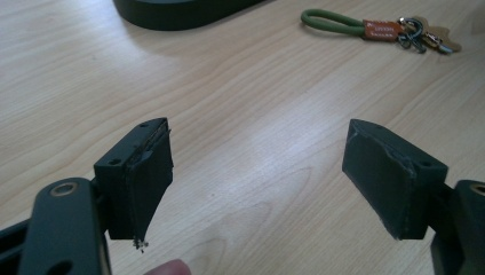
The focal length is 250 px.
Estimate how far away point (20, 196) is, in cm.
15.9
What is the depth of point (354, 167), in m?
0.10
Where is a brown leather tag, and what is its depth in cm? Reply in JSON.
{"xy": [382, 31], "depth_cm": 24.5}
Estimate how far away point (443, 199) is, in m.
0.07
